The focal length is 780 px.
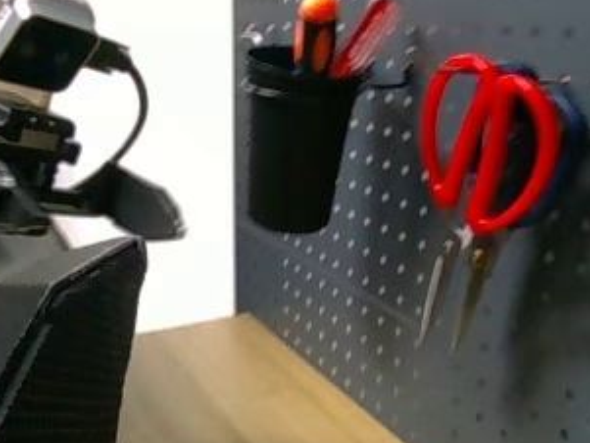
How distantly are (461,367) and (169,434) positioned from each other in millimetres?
246

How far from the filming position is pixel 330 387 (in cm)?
68.2

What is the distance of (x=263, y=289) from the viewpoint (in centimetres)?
79.3

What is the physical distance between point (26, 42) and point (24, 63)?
13 millimetres

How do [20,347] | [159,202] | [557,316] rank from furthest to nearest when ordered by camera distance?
[557,316], [159,202], [20,347]

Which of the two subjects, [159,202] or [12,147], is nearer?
[159,202]

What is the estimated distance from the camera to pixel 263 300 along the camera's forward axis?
798mm

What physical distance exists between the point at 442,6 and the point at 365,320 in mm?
259

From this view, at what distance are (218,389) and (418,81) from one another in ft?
1.110

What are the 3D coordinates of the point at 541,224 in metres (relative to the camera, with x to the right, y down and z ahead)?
(0.132, 0.002, 0.406)

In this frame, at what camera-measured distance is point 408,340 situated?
55.6 cm

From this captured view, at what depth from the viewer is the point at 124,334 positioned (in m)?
0.097

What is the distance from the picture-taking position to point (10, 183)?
40.5 cm

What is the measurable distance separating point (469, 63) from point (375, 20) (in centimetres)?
12.5

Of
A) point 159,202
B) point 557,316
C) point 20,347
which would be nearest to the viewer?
point 20,347

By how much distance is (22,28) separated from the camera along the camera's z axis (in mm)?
367

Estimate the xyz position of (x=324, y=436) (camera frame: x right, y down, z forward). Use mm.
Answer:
(23, 168, 603)

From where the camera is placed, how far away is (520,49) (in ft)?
1.329

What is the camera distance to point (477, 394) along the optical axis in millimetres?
489

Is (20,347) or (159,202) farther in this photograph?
(159,202)

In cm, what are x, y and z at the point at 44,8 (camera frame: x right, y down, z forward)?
(-11.9, -10.1, 37.0)

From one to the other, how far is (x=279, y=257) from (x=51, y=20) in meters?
0.413
